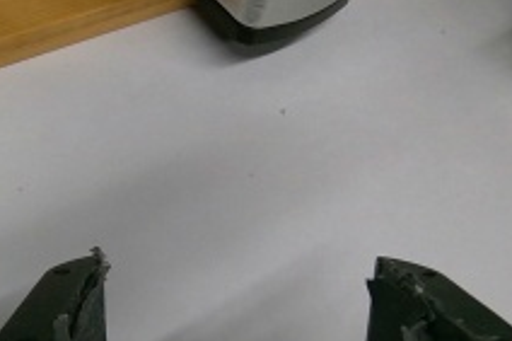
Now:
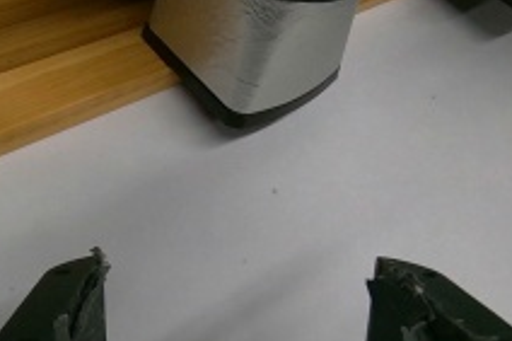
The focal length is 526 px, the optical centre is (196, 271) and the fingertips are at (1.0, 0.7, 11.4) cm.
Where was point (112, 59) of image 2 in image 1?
out of view
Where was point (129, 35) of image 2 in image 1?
out of view
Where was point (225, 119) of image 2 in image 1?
[236, 37]
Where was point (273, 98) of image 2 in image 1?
[285, 14]
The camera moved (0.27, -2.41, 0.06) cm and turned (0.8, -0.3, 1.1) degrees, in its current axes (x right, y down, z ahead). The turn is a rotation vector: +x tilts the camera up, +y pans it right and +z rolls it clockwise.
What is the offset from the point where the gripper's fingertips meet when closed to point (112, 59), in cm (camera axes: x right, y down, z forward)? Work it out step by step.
In image 1: out of view, so can't triangulate
Estimated depth ≈ 16.7 cm
Right of the camera = (x − centre x) × depth ÷ focal length = (112 − 196) × 16.7 ÷ 526 = -2.7 cm
Down from the camera = (y − centre y) × depth ÷ focal length = (59 − 271) × 16.7 ÷ 526 = -6.7 cm
Offset = (right, down, depth) − fingertips = (-2.7, -6.7, 16.7) − (1.0, 0.7, 11.4) = (-3.7, -7.4, 5.3) cm
Between the fingers? no
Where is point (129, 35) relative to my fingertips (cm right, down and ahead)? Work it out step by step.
In image 1: out of view, so can't triangulate
Estimated depth ≈ 17.3 cm
Right of the camera = (x − centre x) × depth ÷ focal length = (129 − 196) × 17.3 ÷ 526 = -2.2 cm
Down from the camera = (y − centre y) × depth ÷ focal length = (35 − 271) × 17.3 ÷ 526 = -7.8 cm
Offset = (right, down, depth) − fingertips = (-2.2, -7.8, 17.3) − (1.0, 0.7, 11.4) = (-3.2, -8.5, 5.9) cm
Between the fingers? no
